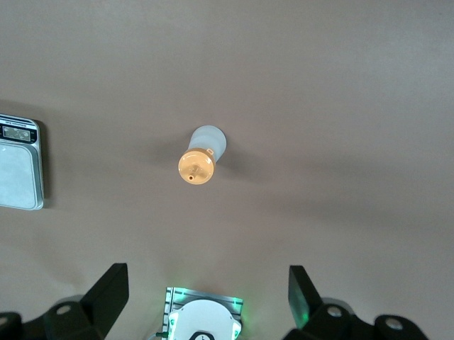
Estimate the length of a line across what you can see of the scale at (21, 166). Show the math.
True span ≈ 19.6 cm
Opposite edges: (21, 117), (21, 208)
Span in pixels = 208 - 117 = 91 px
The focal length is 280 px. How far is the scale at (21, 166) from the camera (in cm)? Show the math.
Depth = focal length * true span / span in pixels = 280 * 19.6 / 91 = 60.3 cm
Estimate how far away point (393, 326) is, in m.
0.093
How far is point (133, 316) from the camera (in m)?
0.728
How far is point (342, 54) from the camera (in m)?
0.484
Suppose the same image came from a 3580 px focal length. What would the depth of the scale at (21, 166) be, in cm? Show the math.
Depth = focal length * true span / span in pixels = 3580 * 19.6 / 91 = 771.1 cm
